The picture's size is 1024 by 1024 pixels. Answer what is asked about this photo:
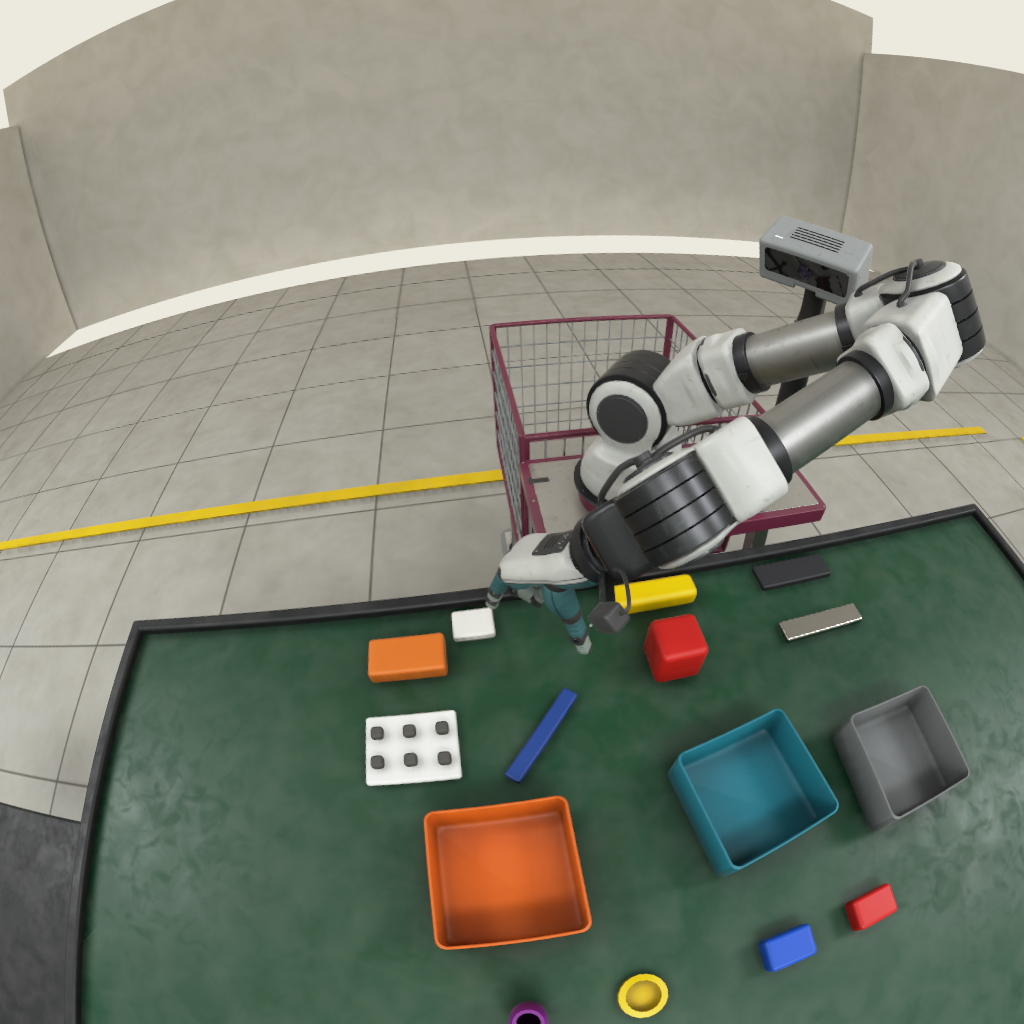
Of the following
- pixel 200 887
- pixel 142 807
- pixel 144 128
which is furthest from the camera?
pixel 144 128

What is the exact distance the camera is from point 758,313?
3.703m

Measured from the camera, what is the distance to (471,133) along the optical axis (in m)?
4.544

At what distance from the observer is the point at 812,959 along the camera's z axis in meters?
0.306

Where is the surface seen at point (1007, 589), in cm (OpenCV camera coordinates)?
(82.3, 12.9, 58.9)

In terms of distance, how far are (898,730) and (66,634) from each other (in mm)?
2646

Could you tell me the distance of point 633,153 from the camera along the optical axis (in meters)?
4.854

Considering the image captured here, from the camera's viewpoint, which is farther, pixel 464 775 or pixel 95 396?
pixel 95 396

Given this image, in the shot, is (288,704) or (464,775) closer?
(464,775)

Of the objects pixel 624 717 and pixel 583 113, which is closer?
pixel 624 717

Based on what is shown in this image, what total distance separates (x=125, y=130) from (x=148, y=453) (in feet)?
14.969

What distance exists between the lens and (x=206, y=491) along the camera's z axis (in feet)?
7.481

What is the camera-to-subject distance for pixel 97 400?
3230 millimetres

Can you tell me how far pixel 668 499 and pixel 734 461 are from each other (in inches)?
2.27

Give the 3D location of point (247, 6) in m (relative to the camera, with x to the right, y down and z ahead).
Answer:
(-2.696, -5.152, 3.056)

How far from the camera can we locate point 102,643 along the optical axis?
161.3 cm

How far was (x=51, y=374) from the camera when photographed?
391.9 cm

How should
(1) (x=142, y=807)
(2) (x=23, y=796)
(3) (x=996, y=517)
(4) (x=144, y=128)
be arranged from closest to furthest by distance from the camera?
(1) (x=142, y=807), (2) (x=23, y=796), (3) (x=996, y=517), (4) (x=144, y=128)

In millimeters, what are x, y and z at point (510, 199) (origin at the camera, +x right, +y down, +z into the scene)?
(-17, -3467, 5119)

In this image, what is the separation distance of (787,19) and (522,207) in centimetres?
424.9

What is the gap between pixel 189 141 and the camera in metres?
3.936

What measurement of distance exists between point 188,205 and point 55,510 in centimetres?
420.8

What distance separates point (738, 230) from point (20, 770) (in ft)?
25.845
